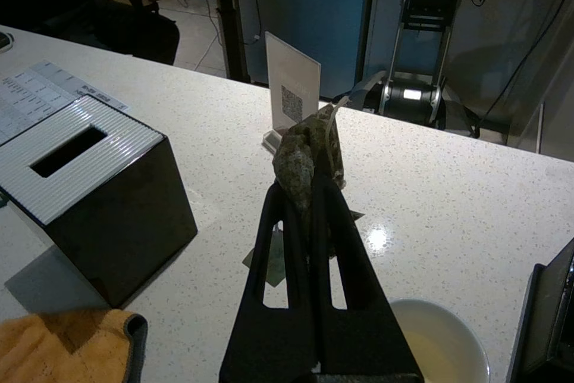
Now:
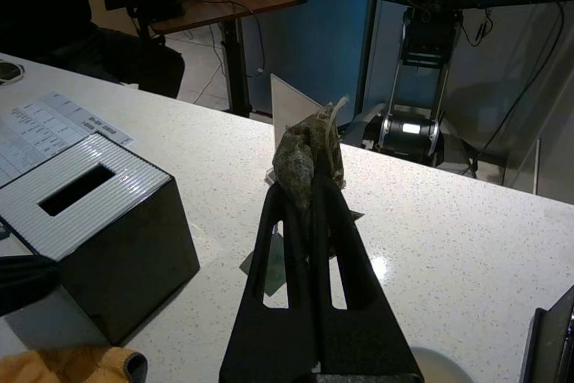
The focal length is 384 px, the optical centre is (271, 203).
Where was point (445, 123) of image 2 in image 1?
[447, 89]
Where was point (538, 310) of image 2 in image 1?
[536, 265]
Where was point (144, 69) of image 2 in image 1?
[139, 39]
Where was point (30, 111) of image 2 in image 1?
[21, 80]
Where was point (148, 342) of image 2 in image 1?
[147, 304]
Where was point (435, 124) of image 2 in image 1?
[437, 89]
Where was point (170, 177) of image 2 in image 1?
[163, 136]
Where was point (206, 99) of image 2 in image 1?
[203, 70]
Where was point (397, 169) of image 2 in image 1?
[397, 130]
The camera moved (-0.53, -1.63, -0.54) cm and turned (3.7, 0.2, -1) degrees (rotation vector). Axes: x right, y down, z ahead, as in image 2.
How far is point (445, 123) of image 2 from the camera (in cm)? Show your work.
In image 1: (447, 89)
Lens distortion: small
Corrected for the turn = (447, 89) rotated by (-3.7, -0.2, 1) degrees = (444, 119)
Shift in y = 119 - 123 = -4 px, too small to triangulate
Estimated depth ≈ 162.4 cm
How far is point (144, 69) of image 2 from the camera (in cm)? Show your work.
In image 1: (139, 39)
Lens distortion: small
Corrected for the turn = (139, 39) rotated by (-3.7, -0.2, 1) degrees = (143, 65)
Shift in y = 65 - 69 = -4 px, too small to triangulate
Estimated depth ≈ 129.8 cm
